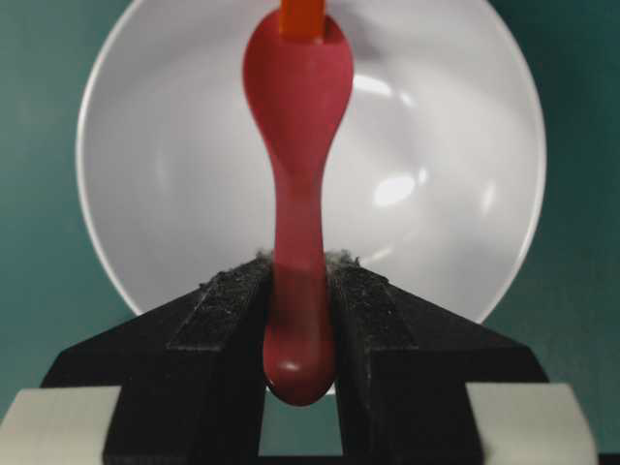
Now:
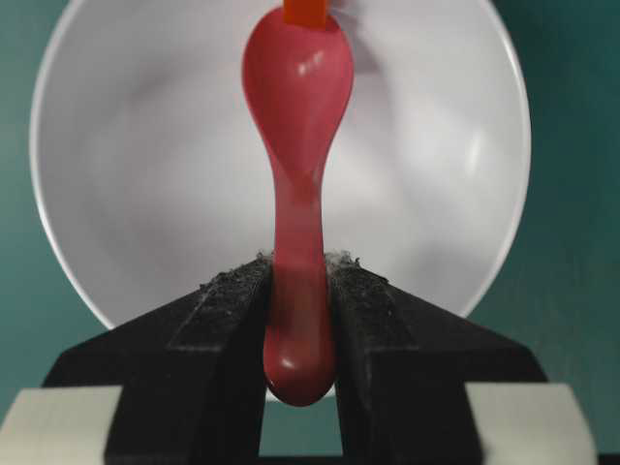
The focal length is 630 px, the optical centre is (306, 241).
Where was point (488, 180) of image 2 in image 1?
[513, 197]
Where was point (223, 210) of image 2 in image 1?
[252, 206]
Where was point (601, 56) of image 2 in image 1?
out of view
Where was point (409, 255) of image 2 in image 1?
[431, 261]
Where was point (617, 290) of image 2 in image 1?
out of view
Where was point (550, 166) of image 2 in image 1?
[573, 179]
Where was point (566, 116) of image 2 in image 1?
[592, 131]
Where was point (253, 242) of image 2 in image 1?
hidden
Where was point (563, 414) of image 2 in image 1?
on the gripper
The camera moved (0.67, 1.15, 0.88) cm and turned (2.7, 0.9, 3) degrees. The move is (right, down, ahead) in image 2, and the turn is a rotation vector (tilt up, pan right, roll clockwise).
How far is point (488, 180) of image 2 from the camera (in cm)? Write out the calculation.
Match in image 1: (513, 197)
Lens distortion: small
With the camera's turn undone = (513, 197) rotated by (-2.7, -0.9, -3) degrees = (500, 216)
Disparity in y = 216 − 180 = 36 px
Pixels from centre = 216 − 241 = -25 px
Depth = (focal length × move down − pixels from centre × move ahead) ÷ disparity = (630 × 1.15 − (-25) × 0.88) ÷ 36 = (724.5 − (-22)) ÷ 36 = 746.5 ÷ 36 = 20.7 cm
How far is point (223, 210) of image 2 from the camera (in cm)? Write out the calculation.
Match in image 1: (252, 206)
Lens distortion: small
With the camera's turn undone = (252, 206) rotated by (-2.7, -0.9, -3) degrees = (241, 239)
Disparity in y = 239 − 210 = 29 px
Pixels from centre = 239 − 241 = -2 px
Depth = (focal length × move down − pixels from centre × move ahead) ÷ disparity = (630 × 1.15 − (-2) × 0.88) ÷ 29 = (724.5 − (-1.76)) ÷ 29 = 726.26 ÷ 29 = 25.0 cm
